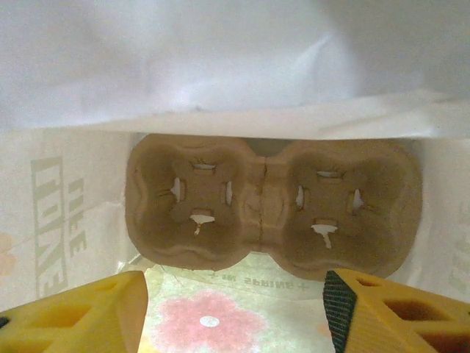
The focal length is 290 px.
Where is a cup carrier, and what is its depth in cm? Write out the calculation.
Position in the image: (272, 202)
Opposite edges: (125, 204), (420, 212)
Span in the image = sqrt((420 - 125)**2 + (212 - 204)**2) = 295 px
Physical span ~ 21.5 cm
Depth = focal length * physical span / span in the image = 290 * 21.5 / 295 = 21.1 cm
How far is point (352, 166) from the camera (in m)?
0.22
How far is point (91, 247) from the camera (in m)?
0.19
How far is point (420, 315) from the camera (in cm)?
6.9
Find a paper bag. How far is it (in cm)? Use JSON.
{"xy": [51, 213], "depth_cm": 14.7}
